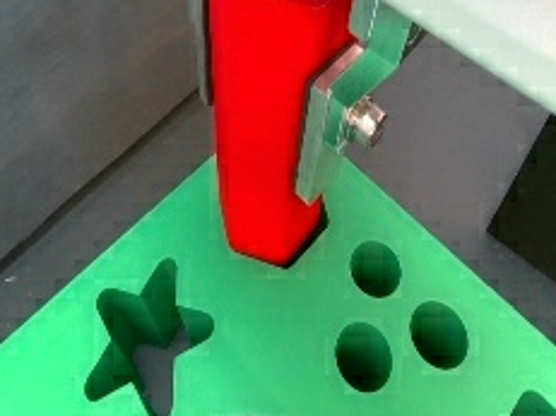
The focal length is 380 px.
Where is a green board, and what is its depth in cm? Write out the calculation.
Position in the image: (376, 366)
Edges: (13, 335), (540, 335)
Size in the image = 540 − 13 = 527 px
Real size ≈ 22.2 cm
Distance = focal length × real size / size in the image = 380 × 22.2 / 527 = 16.0 cm
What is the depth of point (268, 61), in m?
0.11
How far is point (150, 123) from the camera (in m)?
0.29
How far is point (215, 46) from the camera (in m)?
0.12
